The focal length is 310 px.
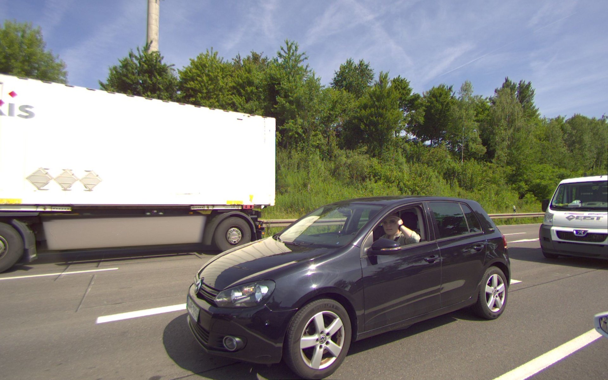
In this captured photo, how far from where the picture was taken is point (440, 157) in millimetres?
37296

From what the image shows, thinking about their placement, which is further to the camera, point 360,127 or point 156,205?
point 360,127

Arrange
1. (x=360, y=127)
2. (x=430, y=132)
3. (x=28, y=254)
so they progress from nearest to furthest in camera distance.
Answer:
(x=28, y=254), (x=360, y=127), (x=430, y=132)

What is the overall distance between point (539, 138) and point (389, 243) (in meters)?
64.9

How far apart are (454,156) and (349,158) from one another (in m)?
24.7

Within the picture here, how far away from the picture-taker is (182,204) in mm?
9064

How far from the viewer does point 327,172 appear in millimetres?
30027

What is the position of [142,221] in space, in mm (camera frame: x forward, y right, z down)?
(8034, -4218, 717)

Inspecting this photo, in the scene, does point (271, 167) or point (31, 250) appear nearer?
point (31, 250)

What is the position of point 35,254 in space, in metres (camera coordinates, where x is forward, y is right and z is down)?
(6.73, -5.84, 1.28)

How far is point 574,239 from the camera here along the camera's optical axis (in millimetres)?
7367

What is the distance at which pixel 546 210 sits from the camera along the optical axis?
8164 millimetres

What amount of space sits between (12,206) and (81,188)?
1.24m

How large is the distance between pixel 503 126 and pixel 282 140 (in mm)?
41764

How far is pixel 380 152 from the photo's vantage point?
32431 millimetres

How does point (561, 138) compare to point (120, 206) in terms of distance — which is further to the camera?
point (561, 138)

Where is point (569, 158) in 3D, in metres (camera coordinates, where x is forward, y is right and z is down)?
(45.51, 38.37, -4.76)

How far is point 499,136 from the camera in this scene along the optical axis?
141 feet

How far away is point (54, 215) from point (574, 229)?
12.3 meters

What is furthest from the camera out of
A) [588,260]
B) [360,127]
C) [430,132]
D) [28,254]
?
[430,132]

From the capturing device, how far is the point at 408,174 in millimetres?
28866

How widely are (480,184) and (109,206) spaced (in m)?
36.4

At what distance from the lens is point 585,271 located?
6.46 meters
